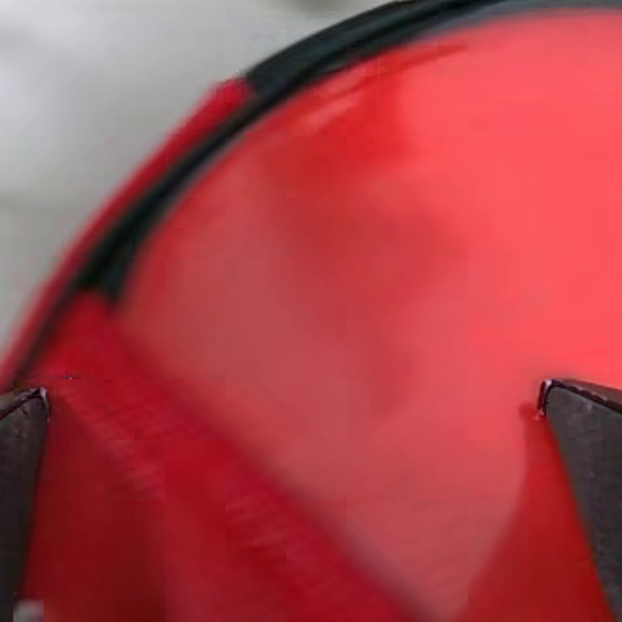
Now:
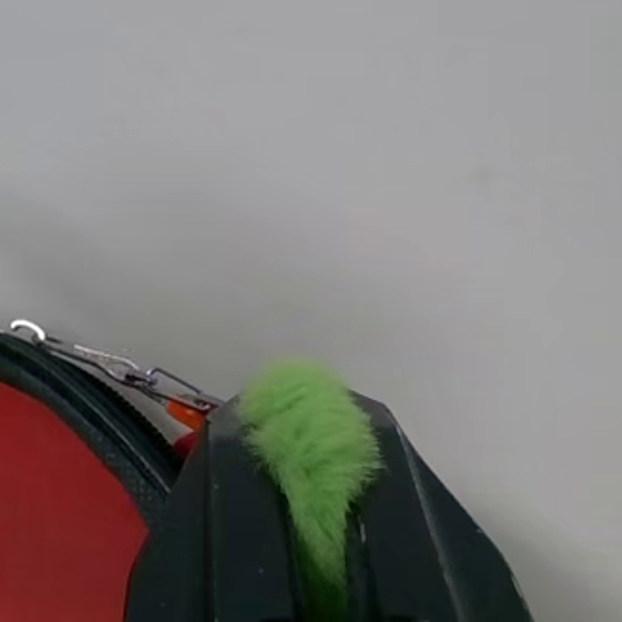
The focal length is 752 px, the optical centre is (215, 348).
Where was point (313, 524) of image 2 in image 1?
moved
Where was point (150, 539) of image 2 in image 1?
on the gripper
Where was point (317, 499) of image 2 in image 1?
moved
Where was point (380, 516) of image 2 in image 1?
on the gripper
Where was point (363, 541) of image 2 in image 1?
on the gripper
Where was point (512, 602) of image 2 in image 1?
on the gripper
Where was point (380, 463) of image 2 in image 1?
on the gripper
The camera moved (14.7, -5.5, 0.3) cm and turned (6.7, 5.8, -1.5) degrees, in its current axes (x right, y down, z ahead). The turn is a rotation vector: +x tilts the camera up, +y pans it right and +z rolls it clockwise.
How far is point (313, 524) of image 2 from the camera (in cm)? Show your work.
Same point in image 1: it moved, so can't triangulate
Depth by eye ≈ 6.8 cm
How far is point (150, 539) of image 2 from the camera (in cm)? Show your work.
Same point in image 1: it moves with the camera, so can't triangulate
Depth by eye ≈ 6.8 cm
